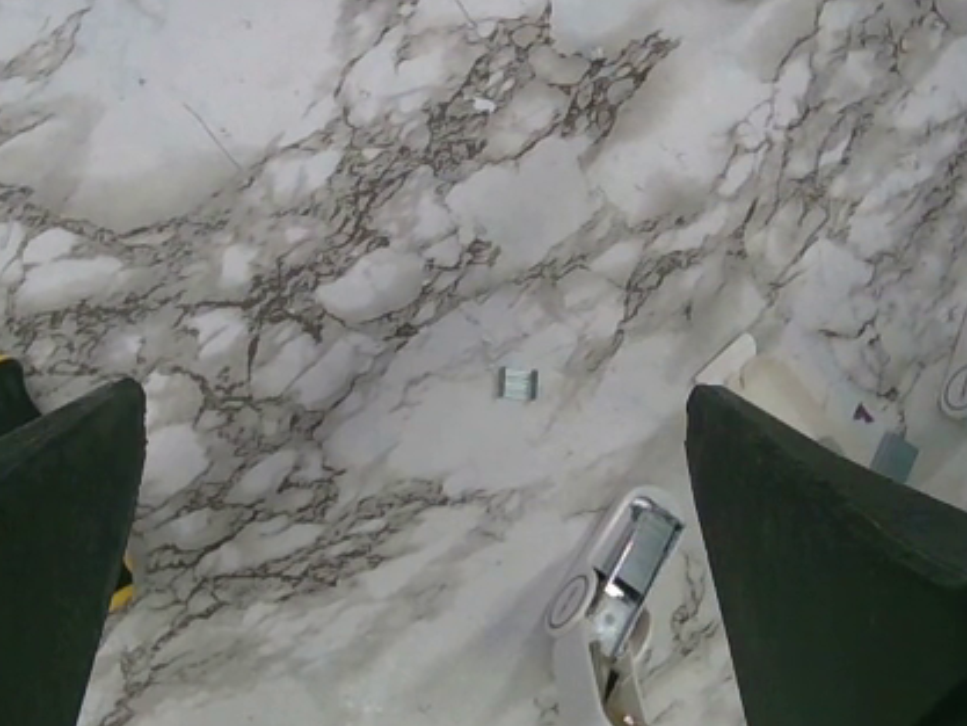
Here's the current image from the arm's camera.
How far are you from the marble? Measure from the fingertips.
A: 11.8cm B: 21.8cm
B
